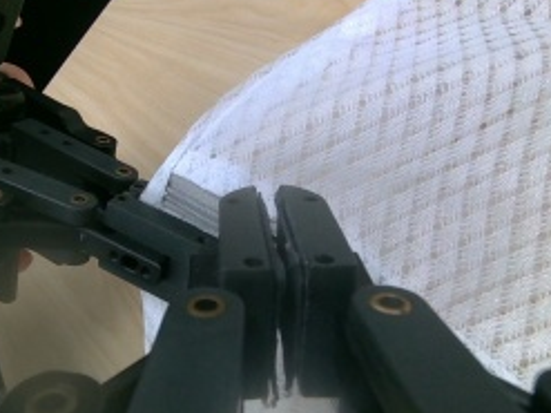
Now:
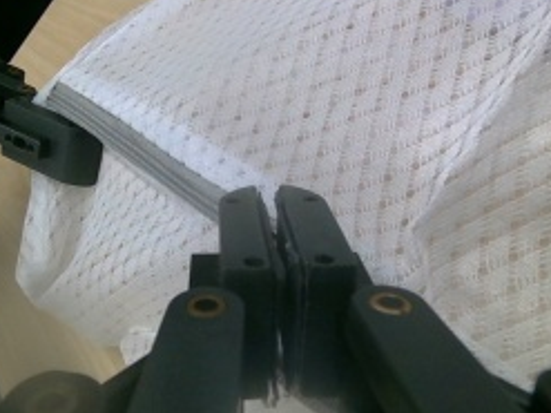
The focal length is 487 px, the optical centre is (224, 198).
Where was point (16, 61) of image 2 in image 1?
[49, 92]
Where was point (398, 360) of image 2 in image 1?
on the gripper
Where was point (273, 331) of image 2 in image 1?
on the gripper
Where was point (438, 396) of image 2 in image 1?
on the gripper
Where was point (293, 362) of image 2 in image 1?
on the gripper
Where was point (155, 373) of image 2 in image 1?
on the gripper
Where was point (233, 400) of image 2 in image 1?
on the gripper
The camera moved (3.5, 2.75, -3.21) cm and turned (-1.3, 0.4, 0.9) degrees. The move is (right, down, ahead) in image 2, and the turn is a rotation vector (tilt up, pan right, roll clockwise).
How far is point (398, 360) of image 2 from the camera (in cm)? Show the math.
Match in image 1: it moves with the camera, so can't triangulate
Estimated depth ≈ 5.8 cm
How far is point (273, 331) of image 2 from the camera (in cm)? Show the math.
Match in image 1: it moves with the camera, so can't triangulate
Estimated depth ≈ 7.8 cm
